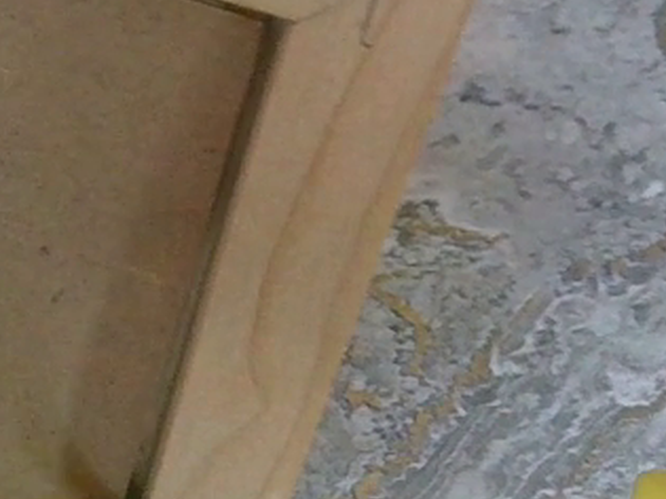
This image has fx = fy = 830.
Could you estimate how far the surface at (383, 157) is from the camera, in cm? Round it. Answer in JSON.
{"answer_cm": 8}

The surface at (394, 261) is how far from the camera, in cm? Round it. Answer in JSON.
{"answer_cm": 10}

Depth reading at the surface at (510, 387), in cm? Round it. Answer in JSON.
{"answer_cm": 11}

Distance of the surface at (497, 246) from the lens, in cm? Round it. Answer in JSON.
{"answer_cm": 10}

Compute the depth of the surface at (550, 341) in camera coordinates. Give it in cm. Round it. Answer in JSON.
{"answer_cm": 11}

